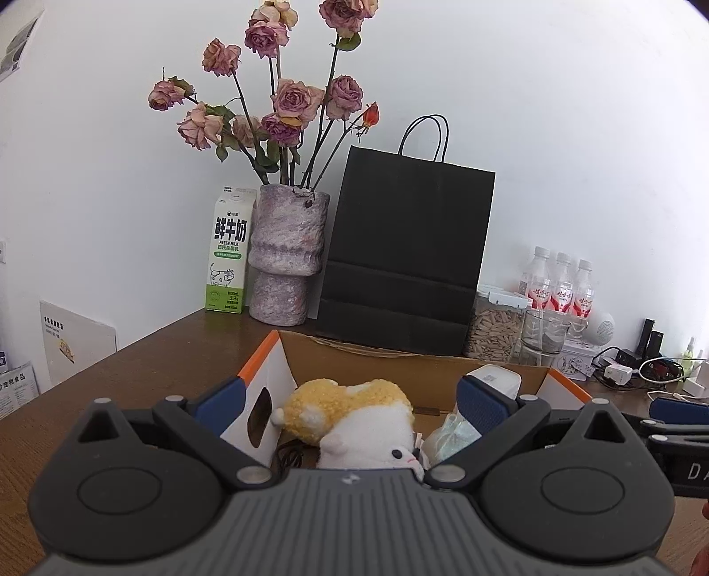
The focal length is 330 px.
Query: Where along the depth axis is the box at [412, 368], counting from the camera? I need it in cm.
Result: 33.9 centimetres.
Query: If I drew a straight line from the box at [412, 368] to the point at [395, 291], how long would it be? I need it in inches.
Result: 8.4 inches.
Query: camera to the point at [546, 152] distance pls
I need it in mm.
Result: 567 millimetres.
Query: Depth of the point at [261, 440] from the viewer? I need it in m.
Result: 0.218 metres.
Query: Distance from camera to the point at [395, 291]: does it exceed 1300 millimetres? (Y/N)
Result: N.
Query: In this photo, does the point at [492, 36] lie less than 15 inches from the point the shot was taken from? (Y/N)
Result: N.
